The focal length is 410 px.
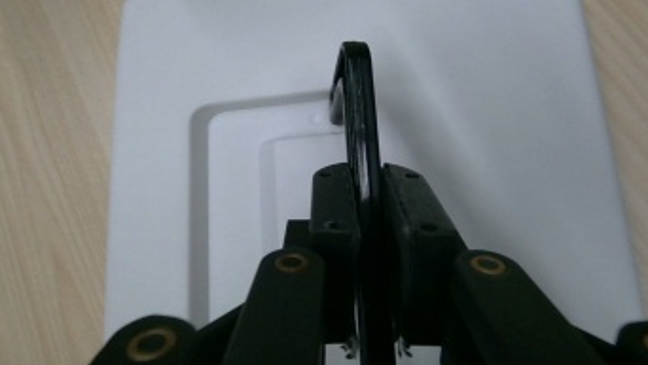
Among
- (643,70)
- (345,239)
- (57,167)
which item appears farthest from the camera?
(57,167)

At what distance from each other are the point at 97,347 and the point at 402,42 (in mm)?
180

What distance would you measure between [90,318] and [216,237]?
6.5 cm

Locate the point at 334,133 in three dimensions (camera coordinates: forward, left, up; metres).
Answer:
(0.167, -0.004, 0.020)

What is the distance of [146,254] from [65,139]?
0.229ft

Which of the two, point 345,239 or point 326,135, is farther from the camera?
point 326,135

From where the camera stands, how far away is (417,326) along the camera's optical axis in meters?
0.076

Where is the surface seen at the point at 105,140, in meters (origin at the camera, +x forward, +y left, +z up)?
(0.187, 0.100, 0.019)

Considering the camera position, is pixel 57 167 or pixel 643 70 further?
pixel 57 167

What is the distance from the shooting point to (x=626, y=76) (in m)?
0.157

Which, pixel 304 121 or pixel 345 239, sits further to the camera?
pixel 304 121

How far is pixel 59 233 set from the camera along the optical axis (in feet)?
0.600

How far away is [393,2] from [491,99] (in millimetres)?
59

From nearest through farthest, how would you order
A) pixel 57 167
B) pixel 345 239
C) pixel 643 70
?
pixel 345 239 < pixel 643 70 < pixel 57 167

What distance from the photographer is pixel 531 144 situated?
0.521ft

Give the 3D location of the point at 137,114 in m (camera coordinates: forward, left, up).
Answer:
(0.185, 0.085, 0.031)

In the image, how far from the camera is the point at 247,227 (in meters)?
0.170

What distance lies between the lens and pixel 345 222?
78 millimetres

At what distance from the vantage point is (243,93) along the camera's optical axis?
179 mm

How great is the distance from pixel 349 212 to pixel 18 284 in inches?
6.95

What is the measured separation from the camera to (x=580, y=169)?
15.5 centimetres

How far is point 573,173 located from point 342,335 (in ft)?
0.408

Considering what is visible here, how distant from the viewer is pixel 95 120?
18.9 cm
